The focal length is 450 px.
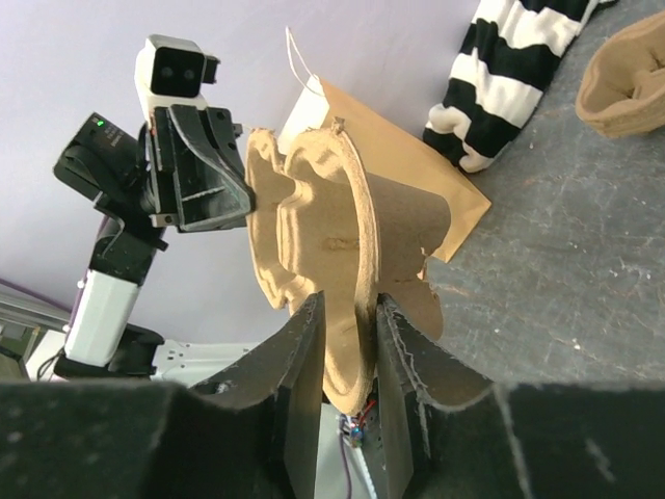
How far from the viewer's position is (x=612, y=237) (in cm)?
43.4

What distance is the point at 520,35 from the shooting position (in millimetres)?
640

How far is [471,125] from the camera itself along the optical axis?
25.88 inches

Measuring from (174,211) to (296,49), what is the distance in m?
0.523

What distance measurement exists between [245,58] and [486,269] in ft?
1.747

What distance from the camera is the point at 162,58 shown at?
362 millimetres

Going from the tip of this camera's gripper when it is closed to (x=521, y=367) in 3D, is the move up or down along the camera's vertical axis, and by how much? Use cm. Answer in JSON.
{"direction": "down", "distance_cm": 11.0}

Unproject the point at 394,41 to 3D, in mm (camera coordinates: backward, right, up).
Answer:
(-809, 113, 378)

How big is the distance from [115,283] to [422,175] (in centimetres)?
39.8

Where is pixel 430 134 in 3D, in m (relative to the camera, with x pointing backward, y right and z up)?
(-0.794, 0.176, 0.205)

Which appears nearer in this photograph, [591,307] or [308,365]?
[308,365]

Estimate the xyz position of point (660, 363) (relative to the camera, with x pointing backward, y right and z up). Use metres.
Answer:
(-0.352, 0.269, -0.093)

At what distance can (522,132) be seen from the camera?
0.625 meters

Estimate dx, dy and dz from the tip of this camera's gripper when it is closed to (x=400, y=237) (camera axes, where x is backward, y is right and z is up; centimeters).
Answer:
(-2.0, 2.0, 2.2)

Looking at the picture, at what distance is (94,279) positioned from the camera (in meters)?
0.490

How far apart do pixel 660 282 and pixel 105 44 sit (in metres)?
0.803

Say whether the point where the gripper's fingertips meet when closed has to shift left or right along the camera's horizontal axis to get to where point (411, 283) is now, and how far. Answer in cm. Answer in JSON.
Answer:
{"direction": "right", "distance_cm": 2.5}

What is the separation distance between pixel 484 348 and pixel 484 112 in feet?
1.108

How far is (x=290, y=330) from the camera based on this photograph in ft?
0.354

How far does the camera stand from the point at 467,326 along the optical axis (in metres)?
0.577

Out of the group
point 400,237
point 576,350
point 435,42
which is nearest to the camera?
point 400,237

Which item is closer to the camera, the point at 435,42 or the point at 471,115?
the point at 471,115

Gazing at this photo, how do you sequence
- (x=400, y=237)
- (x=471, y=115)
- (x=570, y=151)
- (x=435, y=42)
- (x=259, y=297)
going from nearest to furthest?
(x=400, y=237), (x=570, y=151), (x=471, y=115), (x=435, y=42), (x=259, y=297)

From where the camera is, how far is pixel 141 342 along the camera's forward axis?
2.116ft

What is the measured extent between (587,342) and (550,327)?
4.7cm

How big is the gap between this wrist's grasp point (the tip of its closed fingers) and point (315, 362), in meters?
0.054

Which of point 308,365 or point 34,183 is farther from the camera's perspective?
point 34,183
